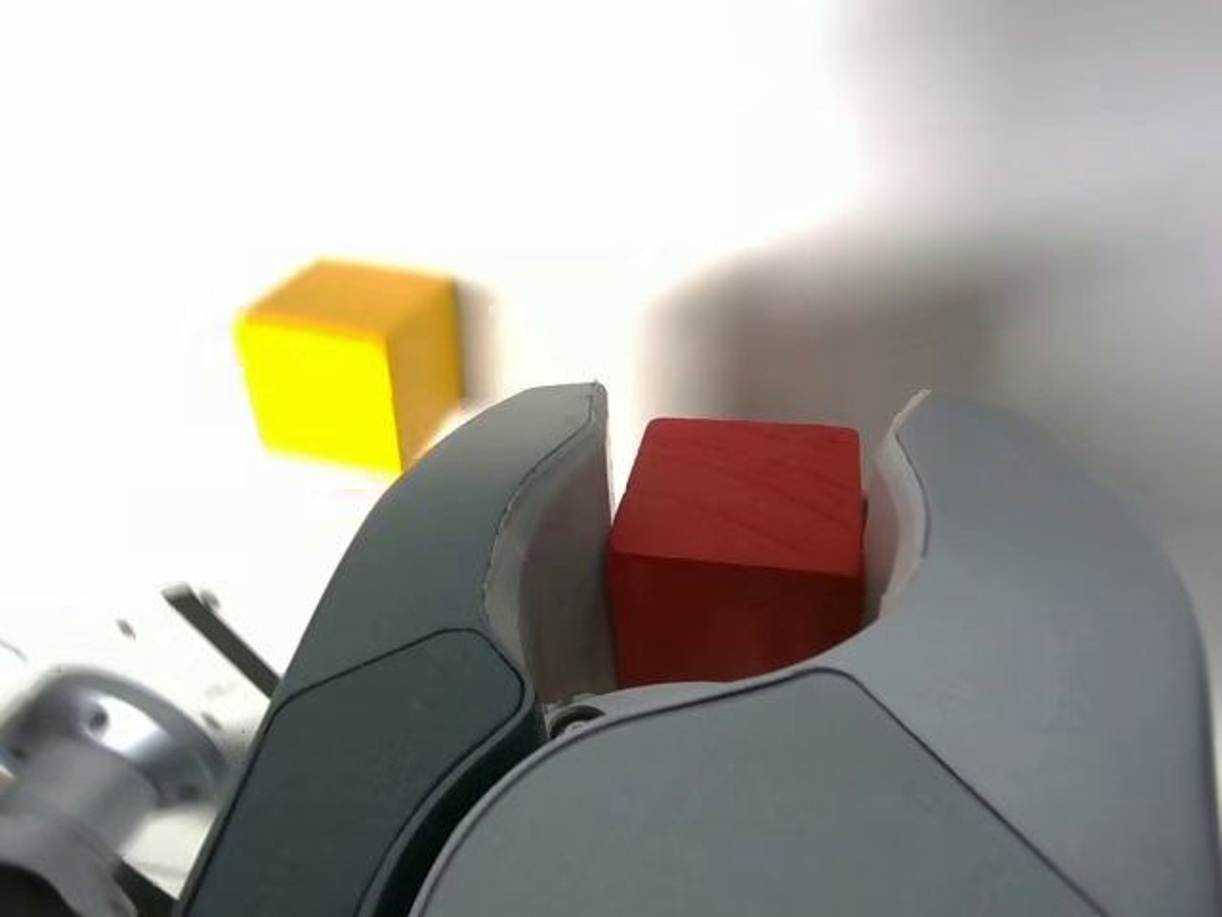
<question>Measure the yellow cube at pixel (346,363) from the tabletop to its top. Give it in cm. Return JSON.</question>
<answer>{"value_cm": 4.1}</answer>
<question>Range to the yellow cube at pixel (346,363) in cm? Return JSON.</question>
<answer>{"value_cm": 17.1}</answer>
